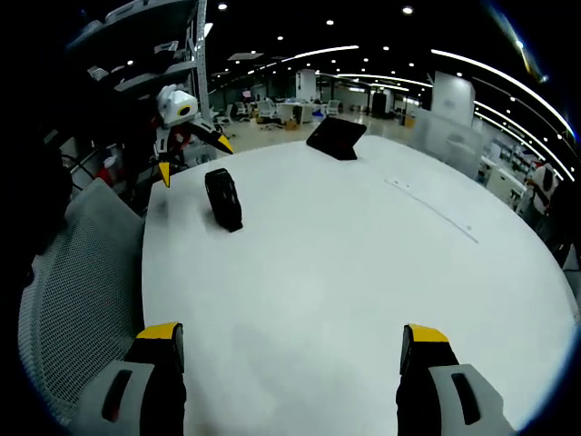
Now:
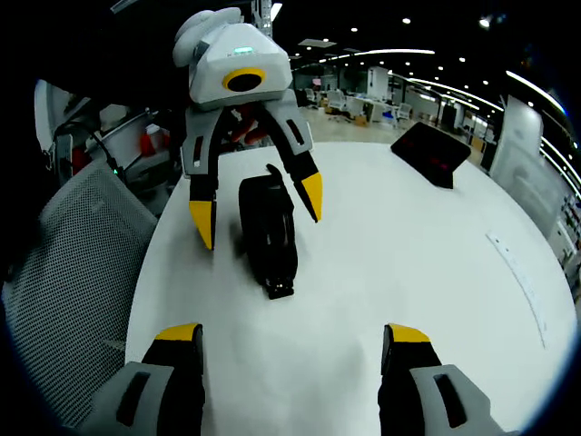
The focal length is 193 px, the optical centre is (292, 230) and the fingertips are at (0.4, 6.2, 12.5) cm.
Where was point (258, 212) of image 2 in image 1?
[216, 180]
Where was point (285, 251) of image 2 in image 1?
[235, 205]
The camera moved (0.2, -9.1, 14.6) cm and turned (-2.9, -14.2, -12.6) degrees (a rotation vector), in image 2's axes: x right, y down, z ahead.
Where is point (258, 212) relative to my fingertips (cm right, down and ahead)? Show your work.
Same point in image 1: (216, 180)
Lens distortion: too large to triangulate
Depth ≈ 16.4 cm
Right of the camera = (x - centre x) × depth / focal length = (258 - 292) × 16.4 / 193 = -2.9 cm
Down from the camera = (y - centre y) × depth / focal length = (212 - 230) × 16.4 / 193 = -1.5 cm
Offset = (right, down, depth) - fingertips = (-2.9, -1.5, 16.4) - (0.4, 6.2, 12.5) = (-3.3, -7.7, 3.9) cm
Is that point where the fingertips would close? no
